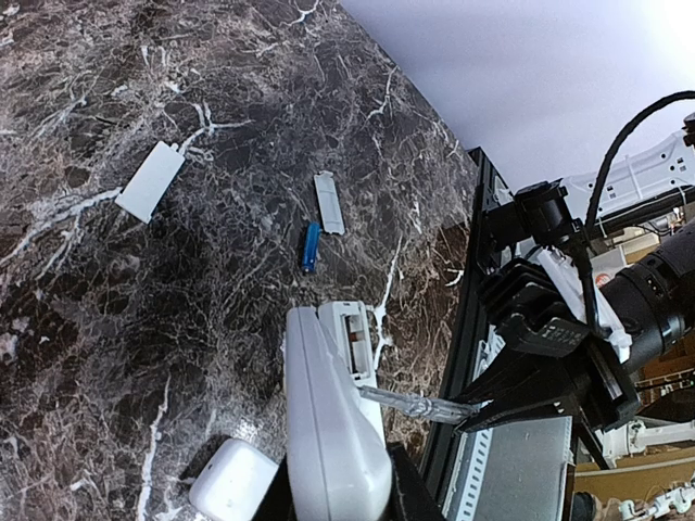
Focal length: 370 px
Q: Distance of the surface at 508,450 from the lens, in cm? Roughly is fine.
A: 43
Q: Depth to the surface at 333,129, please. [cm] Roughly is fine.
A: 38
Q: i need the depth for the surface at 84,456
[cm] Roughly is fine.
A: 15
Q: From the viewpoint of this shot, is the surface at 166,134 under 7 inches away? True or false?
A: False
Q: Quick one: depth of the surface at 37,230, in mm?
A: 166
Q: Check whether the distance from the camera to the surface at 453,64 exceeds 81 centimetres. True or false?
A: False
